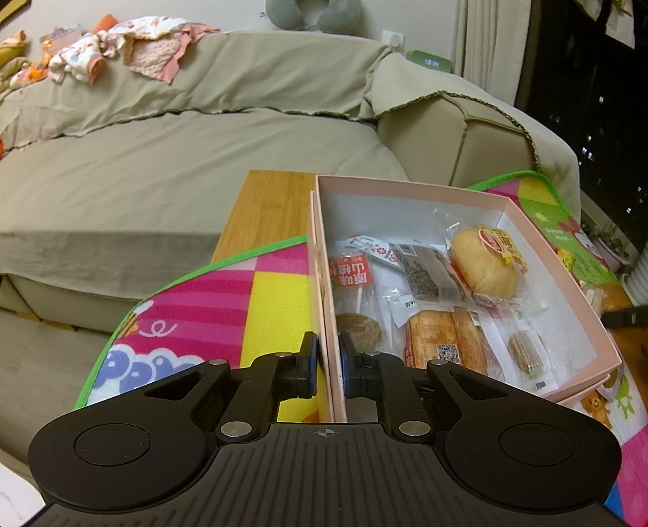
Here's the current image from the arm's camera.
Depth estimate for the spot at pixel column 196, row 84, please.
78.3 cm
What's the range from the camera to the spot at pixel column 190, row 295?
21.9 cm
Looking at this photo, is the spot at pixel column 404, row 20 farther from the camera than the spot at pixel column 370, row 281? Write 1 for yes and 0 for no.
1
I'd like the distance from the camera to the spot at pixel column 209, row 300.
21.6 cm
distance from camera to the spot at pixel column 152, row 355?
17.3 cm
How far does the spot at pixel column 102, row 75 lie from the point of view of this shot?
68.6 cm
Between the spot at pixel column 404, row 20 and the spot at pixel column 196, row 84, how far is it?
80.6 cm
